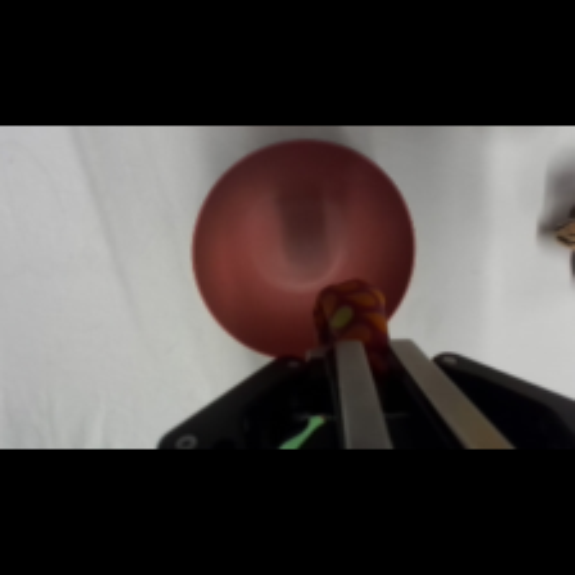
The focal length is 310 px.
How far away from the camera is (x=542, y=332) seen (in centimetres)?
32.7

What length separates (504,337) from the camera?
1.076 feet

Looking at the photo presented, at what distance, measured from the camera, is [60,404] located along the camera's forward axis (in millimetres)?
344

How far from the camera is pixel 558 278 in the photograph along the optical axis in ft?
1.01

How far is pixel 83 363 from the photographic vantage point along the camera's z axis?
13.00 inches

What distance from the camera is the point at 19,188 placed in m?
0.28

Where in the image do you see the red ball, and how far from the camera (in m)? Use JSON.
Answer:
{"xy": [350, 311], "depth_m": 0.132}

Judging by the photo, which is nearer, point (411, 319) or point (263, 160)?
point (263, 160)

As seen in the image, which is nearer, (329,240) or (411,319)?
(329,240)

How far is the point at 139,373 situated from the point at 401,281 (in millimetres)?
283

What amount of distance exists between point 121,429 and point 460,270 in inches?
15.97

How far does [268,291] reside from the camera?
0.30m

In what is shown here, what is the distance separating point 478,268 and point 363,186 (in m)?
0.15

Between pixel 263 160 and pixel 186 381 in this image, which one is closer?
pixel 263 160

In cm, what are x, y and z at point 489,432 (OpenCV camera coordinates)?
(4.7, 3.3, 7.2)

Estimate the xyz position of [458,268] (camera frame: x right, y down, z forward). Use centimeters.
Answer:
(16.7, -2.3, 30.5)

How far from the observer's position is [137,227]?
0.29m

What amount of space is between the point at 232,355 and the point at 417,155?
0.26 meters
